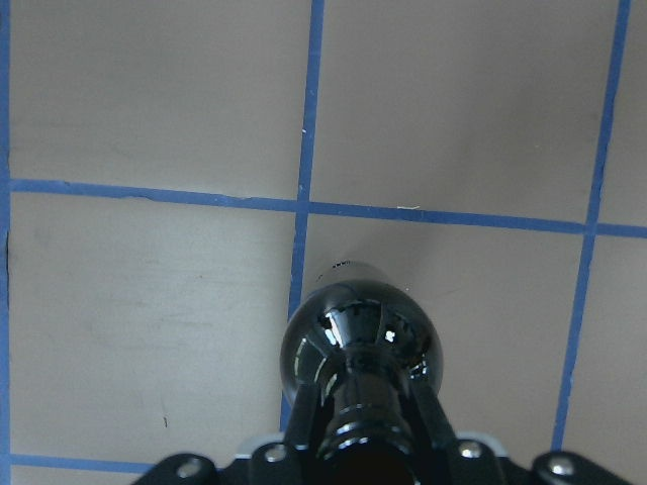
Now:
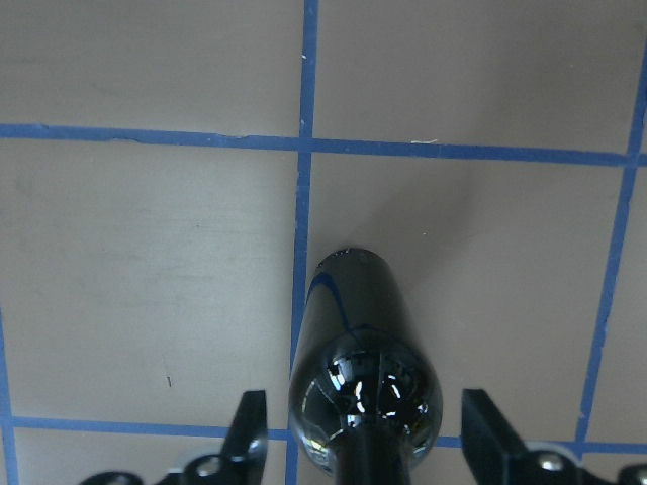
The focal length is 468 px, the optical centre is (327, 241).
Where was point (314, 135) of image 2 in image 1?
[311, 199]
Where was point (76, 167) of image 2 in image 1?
[92, 220]
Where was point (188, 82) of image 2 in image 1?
[200, 148]
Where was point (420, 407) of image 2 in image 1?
moved
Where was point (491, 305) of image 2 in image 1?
[468, 356]
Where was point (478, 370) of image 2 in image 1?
[455, 416]
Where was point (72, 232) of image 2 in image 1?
[83, 279]
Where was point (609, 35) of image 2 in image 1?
[569, 122]
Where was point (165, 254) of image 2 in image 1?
[169, 301]
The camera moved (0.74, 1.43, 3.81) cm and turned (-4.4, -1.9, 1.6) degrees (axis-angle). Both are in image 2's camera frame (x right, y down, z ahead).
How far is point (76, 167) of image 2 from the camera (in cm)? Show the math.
In image 1: (92, 220)
Lens distortion: small
Without the rotation = (92, 220) rotated by (4.4, 1.9, -1.6) degrees = (109, 191)
Shift in x = 109 - 76 = 33 px
Pixels from centre = 109 - 327 = -218 px
Depth = (focal length * move right - pixels from centre * move ahead) / shift = (468 * 0.74 - (-218) * 3.81) / 33 = (346.32 - (-830.58)) / 33 = 1176.9 / 33 = 35.7 cm
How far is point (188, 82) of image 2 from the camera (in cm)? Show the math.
In image 1: (200, 148)
Lens distortion: small
Without the rotation = (200, 148) rotated by (4.4, 1.9, -1.6) degrees = (211, 114)
Shift in y = 114 - 82 = 32 px
Pixels from centre = 114 - 241 = -127 px
Depth = (focal length * move down - pixels from centre * move ahead) / shift = (468 * 1.43 - (-127) * 3.81) / 32 = (669.24 - (-483.87)) / 32 = 1153.11 / 32 = 36.0 cm
